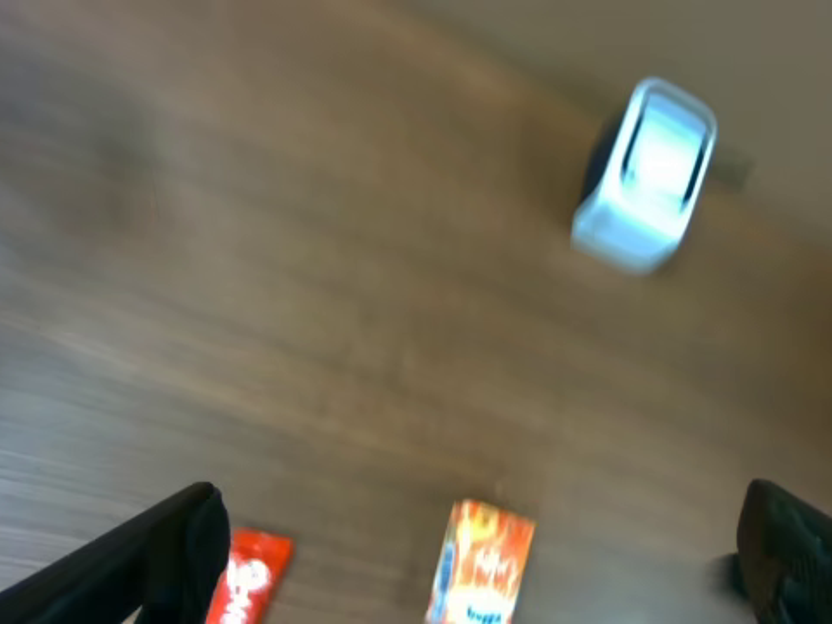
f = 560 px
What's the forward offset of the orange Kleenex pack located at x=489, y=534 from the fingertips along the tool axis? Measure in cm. Estimated 19.0 centimeters.
